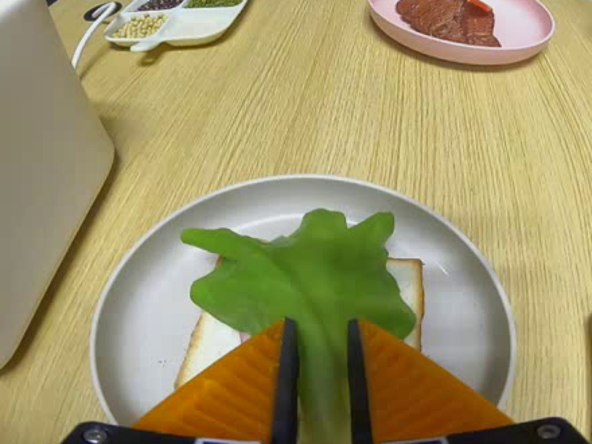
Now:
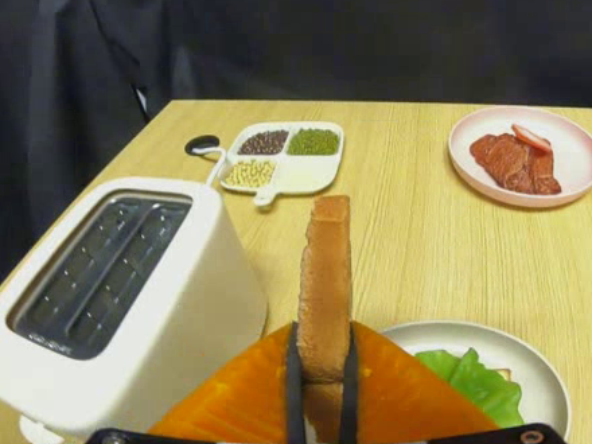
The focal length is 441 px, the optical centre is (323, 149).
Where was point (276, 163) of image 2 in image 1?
[170, 16]
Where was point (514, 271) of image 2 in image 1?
[436, 130]
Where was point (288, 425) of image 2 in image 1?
on the gripper
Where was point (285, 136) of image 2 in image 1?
out of view
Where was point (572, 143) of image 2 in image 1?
[517, 7]
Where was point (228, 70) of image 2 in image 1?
out of view
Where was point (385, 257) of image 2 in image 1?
[272, 109]
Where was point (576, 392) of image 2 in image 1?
[522, 292]
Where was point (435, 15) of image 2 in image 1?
out of view
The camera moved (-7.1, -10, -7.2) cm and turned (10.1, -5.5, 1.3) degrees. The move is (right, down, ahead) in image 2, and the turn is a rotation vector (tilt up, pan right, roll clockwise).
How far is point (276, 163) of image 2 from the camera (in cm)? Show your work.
In image 1: (170, 16)
Lens distortion: too large to triangulate
Depth ≈ 57.6 cm
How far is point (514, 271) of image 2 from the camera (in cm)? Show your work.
In image 1: (436, 130)
Lens distortion: too large to triangulate
Depth ≈ 39.7 cm
